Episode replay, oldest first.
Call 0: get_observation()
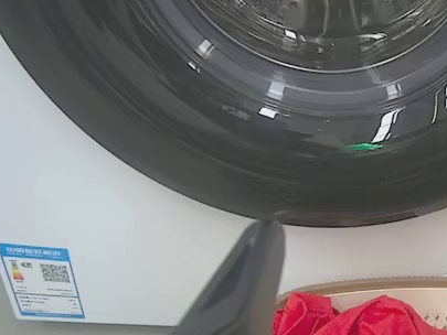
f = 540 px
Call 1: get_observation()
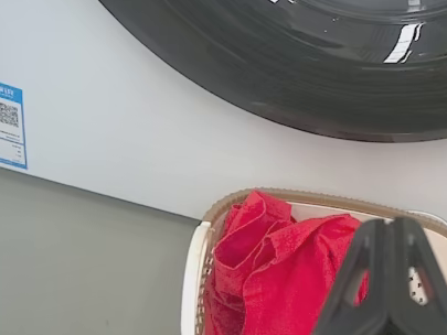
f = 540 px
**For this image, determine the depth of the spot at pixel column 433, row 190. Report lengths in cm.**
The z-distance from the camera to the spot at pixel column 433, row 190 is 56.6 centimetres.

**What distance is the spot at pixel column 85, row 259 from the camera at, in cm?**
From the lens, the spot at pixel column 85, row 259 is about 65.6 centimetres away.

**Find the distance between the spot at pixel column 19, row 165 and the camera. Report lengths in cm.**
From the lens, the spot at pixel column 19, row 165 is about 68.9 centimetres away.

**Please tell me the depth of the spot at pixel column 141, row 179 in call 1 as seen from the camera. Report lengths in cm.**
The spot at pixel column 141, row 179 in call 1 has a depth from the camera of 65.6 centimetres.

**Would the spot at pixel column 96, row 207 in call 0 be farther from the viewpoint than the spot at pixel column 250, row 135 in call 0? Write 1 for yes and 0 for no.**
1

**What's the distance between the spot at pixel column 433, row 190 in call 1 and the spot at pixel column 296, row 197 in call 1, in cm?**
The distance from the spot at pixel column 433, row 190 in call 1 to the spot at pixel column 296, row 197 in call 1 is 15.5 centimetres.

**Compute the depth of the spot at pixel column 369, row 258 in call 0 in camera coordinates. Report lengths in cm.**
The camera sees the spot at pixel column 369, row 258 in call 0 at a depth of 58.7 centimetres.

